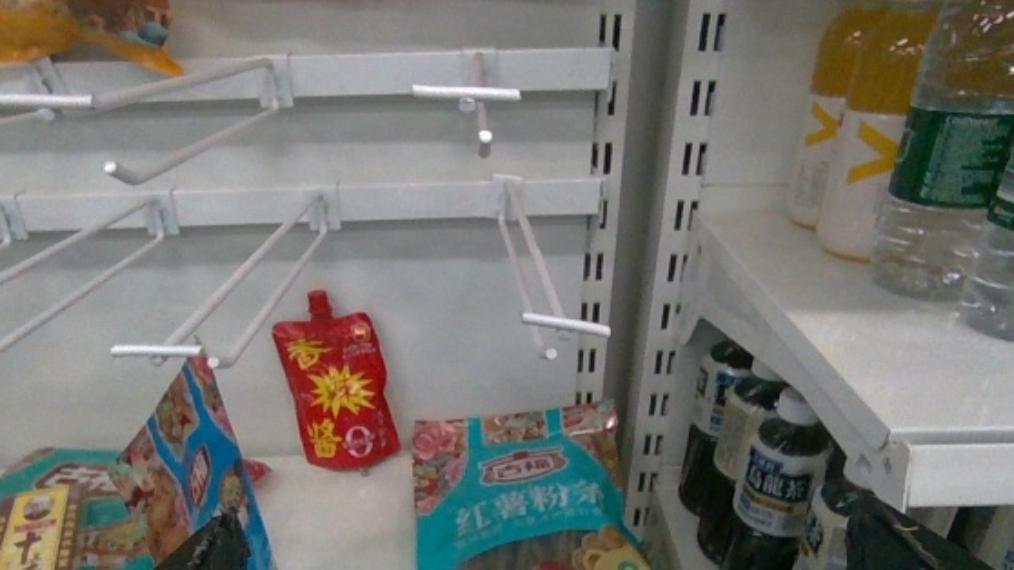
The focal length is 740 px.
Prompt: How wide is the red pouch near (333,358), so I know how far to open the claw?
Response: Best guess: 9.2 centimeters.

Prompt: The red pouch near (333,358): how long?
Response: 17.9 centimeters or so.

Prompt: Can you tell me whether the bottle near (982,53) or the red pouch near (333,358) is closer to the camera?
Response: The bottle is nearer.

Prompt: dist the red pouch near (333,358) to the bottle near (982,53)?
Response: About 52.6 centimeters, straight-line.

